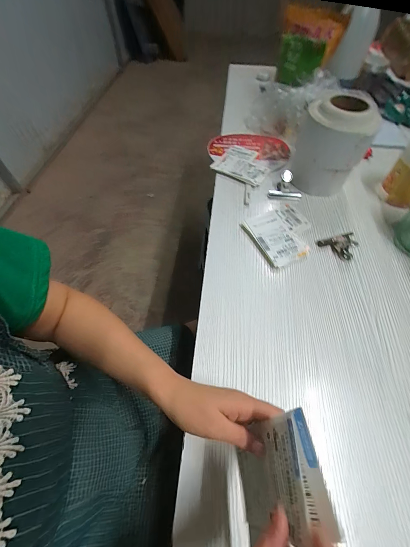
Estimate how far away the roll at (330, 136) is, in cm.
56.1
